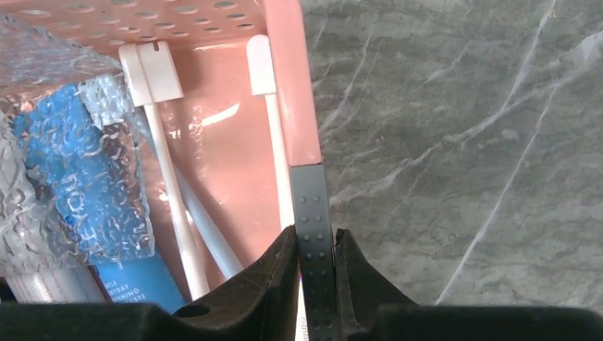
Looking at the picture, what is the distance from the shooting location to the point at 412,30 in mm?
196

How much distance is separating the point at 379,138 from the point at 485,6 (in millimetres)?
82

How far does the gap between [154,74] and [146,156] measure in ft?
0.14

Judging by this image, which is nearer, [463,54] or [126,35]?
[126,35]

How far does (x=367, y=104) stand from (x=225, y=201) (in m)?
0.09

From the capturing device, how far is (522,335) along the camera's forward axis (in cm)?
3.0

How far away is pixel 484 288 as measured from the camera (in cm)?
21.6

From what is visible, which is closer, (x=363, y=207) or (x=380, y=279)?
(x=380, y=279)

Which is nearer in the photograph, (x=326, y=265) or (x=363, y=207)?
(x=326, y=265)

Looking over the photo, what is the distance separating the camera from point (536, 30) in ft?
0.63

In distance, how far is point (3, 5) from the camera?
0.431 feet

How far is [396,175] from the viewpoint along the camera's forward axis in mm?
209

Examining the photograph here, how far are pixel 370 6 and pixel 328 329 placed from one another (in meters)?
0.15

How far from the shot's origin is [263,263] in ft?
0.35

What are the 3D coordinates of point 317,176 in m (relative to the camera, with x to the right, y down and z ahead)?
(0.005, 0.002, 0.127)

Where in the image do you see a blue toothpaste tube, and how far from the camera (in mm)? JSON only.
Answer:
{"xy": [133, 279], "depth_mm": 201}

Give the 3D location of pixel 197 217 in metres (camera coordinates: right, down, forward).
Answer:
(-0.052, 0.024, 0.206)

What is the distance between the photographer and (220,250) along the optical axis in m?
0.21
